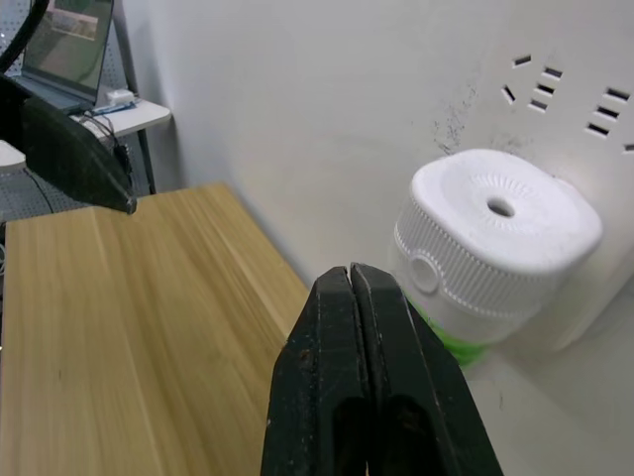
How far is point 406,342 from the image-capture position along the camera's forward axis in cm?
6.6

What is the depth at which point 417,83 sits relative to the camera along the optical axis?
0.246 metres

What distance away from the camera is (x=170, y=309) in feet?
1.353

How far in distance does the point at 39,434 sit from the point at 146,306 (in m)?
0.143

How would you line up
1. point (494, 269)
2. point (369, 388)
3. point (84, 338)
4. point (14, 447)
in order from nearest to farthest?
1. point (369, 388)
2. point (494, 269)
3. point (14, 447)
4. point (84, 338)

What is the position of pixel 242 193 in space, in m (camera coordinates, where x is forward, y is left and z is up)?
(0.619, 0.122, 0.073)

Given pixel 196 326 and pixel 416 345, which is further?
pixel 196 326

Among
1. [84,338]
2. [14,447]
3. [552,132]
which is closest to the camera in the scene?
[552,132]

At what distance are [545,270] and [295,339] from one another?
90 mm

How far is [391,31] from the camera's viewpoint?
0.258 m

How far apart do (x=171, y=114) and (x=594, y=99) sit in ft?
3.112

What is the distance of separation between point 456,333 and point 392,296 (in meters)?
0.079

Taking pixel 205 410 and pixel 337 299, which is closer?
pixel 337 299

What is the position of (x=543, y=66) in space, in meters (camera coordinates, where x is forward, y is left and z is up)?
(0.155, -0.091, 0.070)

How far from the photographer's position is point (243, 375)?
358 mm

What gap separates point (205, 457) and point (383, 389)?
29.4cm

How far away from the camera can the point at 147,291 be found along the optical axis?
432 millimetres

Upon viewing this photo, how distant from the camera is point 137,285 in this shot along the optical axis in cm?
43.7

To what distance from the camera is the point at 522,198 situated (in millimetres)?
142

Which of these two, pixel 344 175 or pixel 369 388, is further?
pixel 344 175

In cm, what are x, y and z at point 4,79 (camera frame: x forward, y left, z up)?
(14.2, 11.7, 6.0)

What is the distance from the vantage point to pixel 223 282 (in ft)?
1.493

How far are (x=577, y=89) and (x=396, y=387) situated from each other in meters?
0.147
